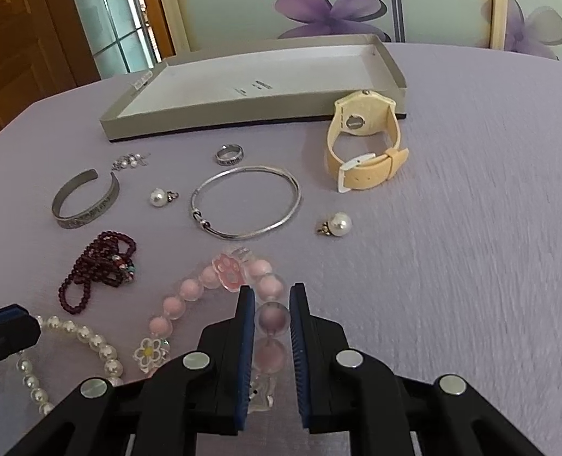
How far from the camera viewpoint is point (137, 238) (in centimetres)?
20.9

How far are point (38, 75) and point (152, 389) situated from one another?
5.844 feet

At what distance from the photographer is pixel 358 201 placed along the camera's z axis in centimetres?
20.5

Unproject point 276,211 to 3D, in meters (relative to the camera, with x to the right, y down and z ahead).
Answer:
(-0.003, -0.010, 0.208)

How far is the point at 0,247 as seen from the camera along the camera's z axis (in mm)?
222

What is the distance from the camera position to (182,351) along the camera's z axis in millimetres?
146

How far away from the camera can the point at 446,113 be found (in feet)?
0.88

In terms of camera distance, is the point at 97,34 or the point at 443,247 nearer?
the point at 443,247

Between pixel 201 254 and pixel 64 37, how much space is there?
188.8 cm

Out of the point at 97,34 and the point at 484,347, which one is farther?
the point at 97,34

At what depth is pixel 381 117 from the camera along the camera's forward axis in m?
0.24

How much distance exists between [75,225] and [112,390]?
0.659 feet

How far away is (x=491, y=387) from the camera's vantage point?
0.373ft

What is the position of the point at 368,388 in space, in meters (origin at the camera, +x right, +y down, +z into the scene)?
(0.021, 0.038, 0.070)

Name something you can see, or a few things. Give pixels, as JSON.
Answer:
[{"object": "pink bead bracelet", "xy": [197, 293]}]

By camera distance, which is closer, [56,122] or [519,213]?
[519,213]

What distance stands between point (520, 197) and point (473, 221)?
1.99 inches

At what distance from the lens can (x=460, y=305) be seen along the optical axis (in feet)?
0.48
